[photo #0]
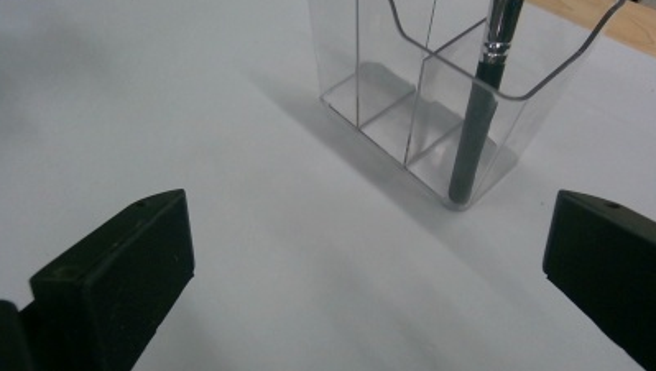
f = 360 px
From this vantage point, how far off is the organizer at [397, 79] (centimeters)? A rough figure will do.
17
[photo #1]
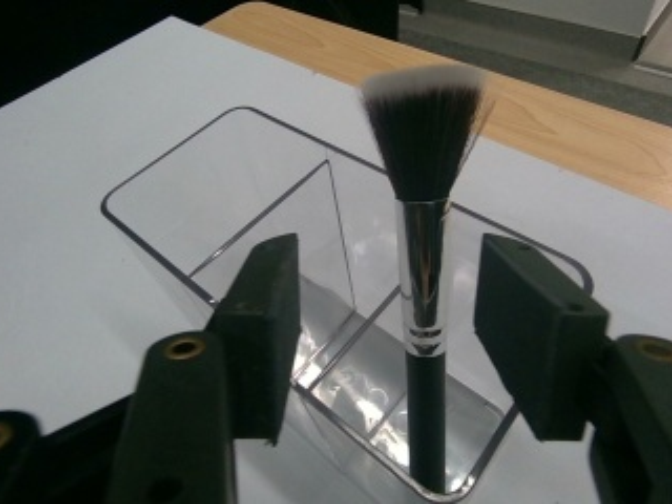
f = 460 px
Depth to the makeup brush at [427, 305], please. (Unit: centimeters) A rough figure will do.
10
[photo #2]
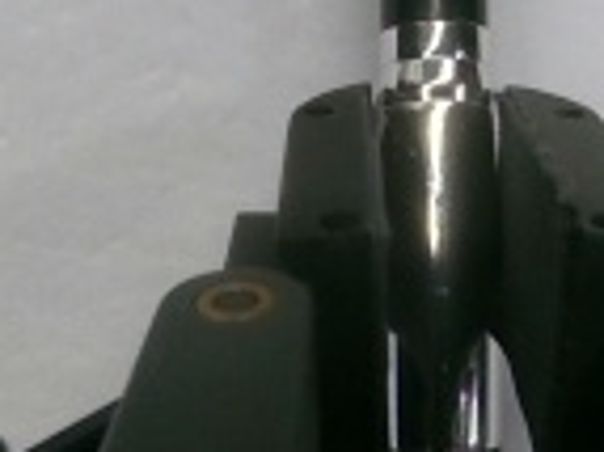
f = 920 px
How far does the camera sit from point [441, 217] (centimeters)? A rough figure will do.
10
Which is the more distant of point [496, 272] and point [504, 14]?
point [504, 14]
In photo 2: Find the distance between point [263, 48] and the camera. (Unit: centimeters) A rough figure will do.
12
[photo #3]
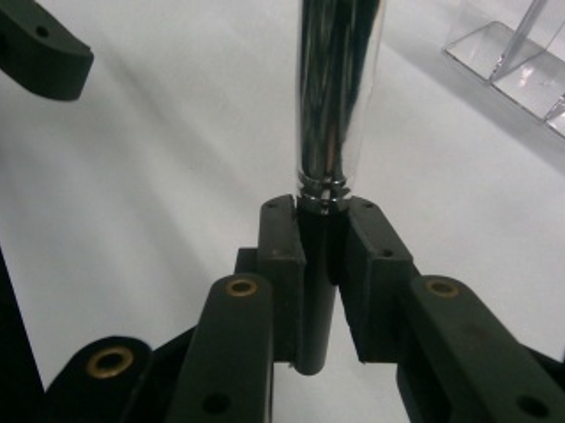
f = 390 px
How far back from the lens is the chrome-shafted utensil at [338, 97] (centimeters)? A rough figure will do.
8
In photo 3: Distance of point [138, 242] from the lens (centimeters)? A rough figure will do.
20
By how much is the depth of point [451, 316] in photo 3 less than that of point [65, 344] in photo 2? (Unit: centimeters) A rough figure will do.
5
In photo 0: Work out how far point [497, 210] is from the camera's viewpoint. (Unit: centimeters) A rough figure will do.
20
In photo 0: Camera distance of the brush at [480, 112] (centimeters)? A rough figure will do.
14
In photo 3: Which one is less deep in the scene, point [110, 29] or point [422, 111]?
point [422, 111]
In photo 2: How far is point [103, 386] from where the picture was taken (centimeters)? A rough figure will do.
12
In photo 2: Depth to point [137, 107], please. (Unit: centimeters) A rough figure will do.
12
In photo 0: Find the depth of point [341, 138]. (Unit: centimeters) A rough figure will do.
23
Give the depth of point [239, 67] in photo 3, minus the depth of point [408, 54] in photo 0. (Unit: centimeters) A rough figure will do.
11
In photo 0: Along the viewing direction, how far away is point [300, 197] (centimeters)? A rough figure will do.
21
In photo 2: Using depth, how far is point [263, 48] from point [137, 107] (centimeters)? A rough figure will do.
2
